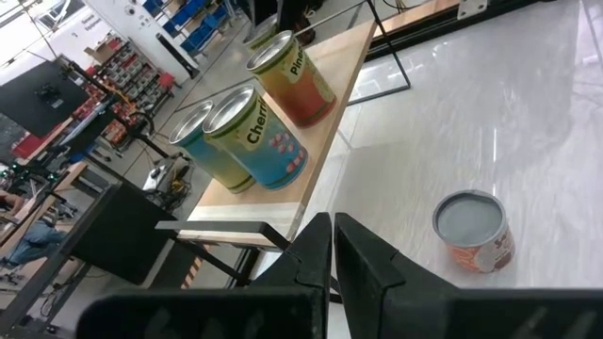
<question>What's the grasp width for the orange can @ 284,70? (Unit: inches) Digits only.</question>
<answer>2.4</answer>
<question>What does the small can @ 469,217 measure lengthwise? (Unit: inches) Digits only.</question>
<answer>3.2</answer>
<question>Please estimate the real-world length of the orange can @ 284,70, taking its longest visible dimension. (Unit: inches) Digits only.</question>
<answer>4.3</answer>
